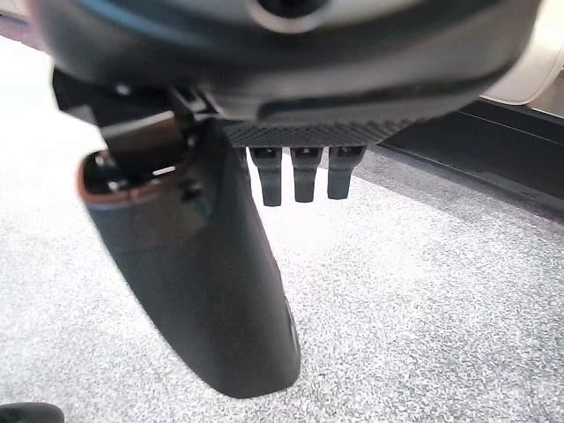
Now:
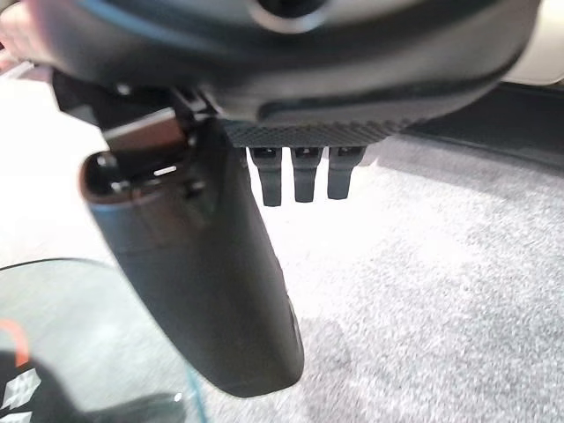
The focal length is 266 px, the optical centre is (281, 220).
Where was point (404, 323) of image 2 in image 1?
[348, 338]
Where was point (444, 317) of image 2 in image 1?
[391, 335]
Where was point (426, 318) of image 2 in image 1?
[372, 334]
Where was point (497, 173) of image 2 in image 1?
[457, 193]
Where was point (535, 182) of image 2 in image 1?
[491, 207]
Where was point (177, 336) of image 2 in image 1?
on the gripper
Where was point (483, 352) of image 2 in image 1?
[428, 377]
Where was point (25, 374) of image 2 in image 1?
out of view
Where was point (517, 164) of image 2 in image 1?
[476, 188]
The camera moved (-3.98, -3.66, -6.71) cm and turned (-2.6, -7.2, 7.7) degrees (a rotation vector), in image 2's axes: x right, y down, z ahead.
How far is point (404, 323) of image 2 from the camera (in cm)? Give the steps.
Same point in image 1: (348, 338)
Lens distortion: small
With the camera's turn undone = (348, 338) rotated by (2.6, 7.2, -7.7) degrees = (398, 316)
Disparity in y = 316 - 323 = -7 px, too small to triangulate
Depth by eye ≈ 49.1 cm
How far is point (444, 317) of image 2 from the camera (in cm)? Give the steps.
Same point in image 1: (391, 335)
Lens distortion: small
With the camera's turn undone = (391, 335) rotated by (2.6, 7.2, -7.7) degrees = (445, 309)
Disparity in y = 309 - 317 = -8 px, too small to triangulate
Depth by eye ≈ 48.4 cm
